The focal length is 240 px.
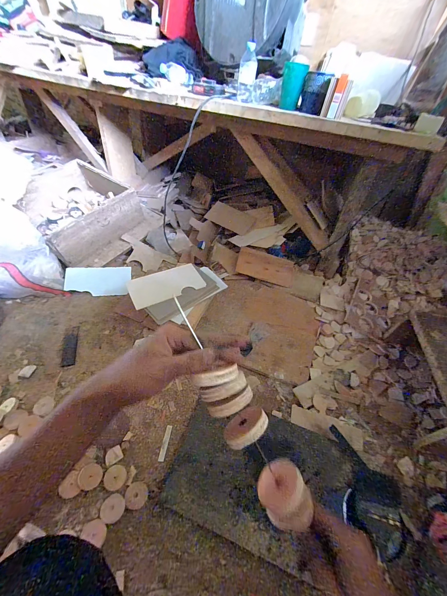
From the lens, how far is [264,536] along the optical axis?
21.37 inches

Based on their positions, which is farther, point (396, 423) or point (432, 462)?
point (396, 423)

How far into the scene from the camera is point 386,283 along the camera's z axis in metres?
1.020

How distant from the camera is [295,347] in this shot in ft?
2.851

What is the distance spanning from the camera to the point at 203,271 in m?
0.907

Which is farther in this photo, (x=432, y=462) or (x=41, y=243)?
(x=41, y=243)

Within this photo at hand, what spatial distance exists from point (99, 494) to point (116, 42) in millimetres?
1617

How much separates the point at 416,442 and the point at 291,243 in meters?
0.828

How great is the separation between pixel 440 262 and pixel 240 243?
0.804 m

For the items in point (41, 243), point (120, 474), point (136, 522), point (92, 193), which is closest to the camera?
point (136, 522)

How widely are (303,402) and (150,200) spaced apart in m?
1.254

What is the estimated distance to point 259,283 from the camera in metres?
1.089

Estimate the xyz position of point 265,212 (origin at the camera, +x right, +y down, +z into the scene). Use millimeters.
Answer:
(218, -437, 1242)

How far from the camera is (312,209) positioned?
1005 millimetres

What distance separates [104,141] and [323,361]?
1.468 meters

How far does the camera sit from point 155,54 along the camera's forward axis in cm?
97.9

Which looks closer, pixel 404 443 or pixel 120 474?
pixel 120 474

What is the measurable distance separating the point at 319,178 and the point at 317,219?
0.153 meters

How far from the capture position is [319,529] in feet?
1.743

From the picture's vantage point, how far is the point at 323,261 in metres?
1.064

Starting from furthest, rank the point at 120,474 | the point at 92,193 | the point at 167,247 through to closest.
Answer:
the point at 92,193
the point at 167,247
the point at 120,474

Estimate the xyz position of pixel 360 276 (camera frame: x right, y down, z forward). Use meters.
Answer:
(0.602, -0.096, 1.065)

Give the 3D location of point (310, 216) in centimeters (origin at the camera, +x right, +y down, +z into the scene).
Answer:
(36.6, -34.5, 102.1)
